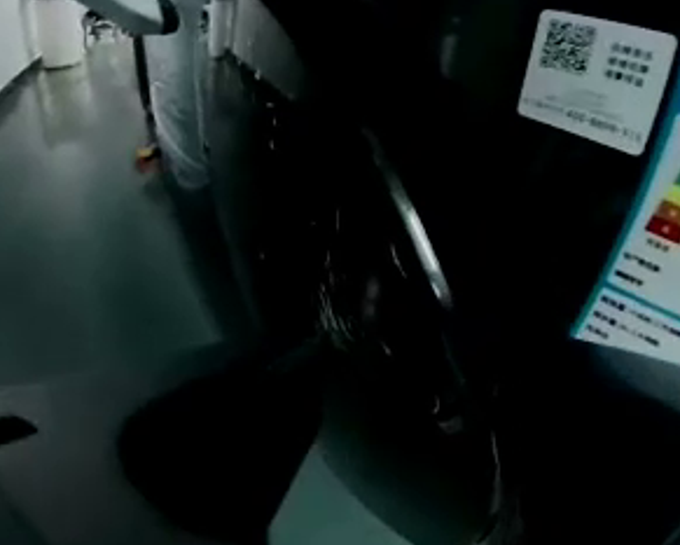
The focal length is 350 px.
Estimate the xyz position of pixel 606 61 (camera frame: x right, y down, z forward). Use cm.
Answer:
(6.9, -5.1, 6.4)

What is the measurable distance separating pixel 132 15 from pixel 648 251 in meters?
0.20

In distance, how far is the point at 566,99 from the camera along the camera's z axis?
78 millimetres

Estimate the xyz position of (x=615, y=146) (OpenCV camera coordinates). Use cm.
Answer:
(7.4, -3.0, 7.3)

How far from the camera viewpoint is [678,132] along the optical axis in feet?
0.19

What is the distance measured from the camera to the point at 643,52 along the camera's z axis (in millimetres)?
55

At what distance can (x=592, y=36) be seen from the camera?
6.3cm

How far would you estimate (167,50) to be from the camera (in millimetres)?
733

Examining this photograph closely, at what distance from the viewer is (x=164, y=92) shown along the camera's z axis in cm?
83.1

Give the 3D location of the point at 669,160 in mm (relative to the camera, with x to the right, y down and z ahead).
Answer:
(83, -23, 63)

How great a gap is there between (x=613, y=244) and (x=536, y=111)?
47 millimetres

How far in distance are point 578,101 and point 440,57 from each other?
54 millimetres

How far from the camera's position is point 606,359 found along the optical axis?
0.346 ft

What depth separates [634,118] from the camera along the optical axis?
0.214ft

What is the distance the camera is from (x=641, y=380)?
97mm
